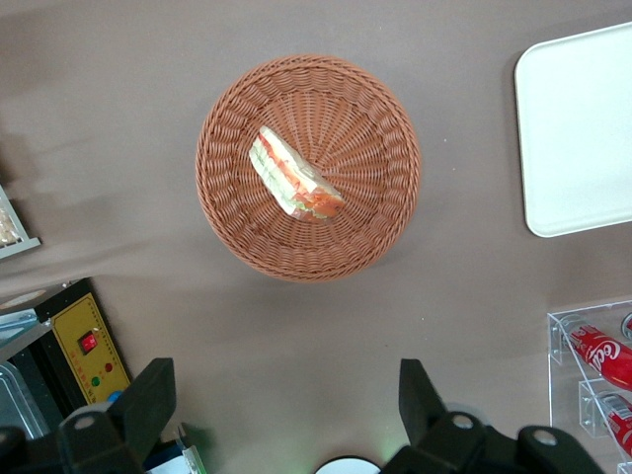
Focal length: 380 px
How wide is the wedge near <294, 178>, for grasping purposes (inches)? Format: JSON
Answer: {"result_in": 2.3}
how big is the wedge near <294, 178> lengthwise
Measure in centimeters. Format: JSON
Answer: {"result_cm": 14.4}
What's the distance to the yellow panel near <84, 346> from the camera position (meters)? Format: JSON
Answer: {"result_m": 0.556}
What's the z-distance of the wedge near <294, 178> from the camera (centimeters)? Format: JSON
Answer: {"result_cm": 44.5}
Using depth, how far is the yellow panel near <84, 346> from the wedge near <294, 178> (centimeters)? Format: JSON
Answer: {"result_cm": 40.3}
